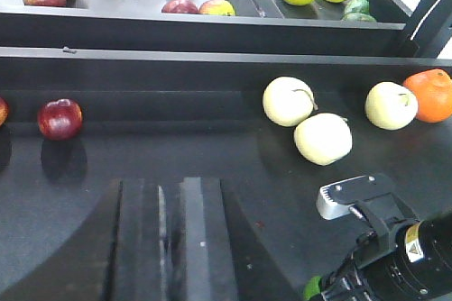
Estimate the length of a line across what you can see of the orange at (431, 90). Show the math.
Physical size ≈ 9.0 cm
Opposite edges: (423, 71), (444, 119)
Size in pixels = √((444 − 423)² + (119 − 71)²) = 52 px
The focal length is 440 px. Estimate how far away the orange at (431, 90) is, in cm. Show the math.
Depth = focal length × physical size / size in pixels = 440 × 9.0 / 52 = 76.2 cm
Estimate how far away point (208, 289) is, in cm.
7.6
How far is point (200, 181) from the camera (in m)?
0.111
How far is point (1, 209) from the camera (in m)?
0.550
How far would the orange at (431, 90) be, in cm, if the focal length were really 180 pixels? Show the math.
Depth = focal length × physical size / size in pixels = 180 × 9.0 / 52 = 31.2 cm
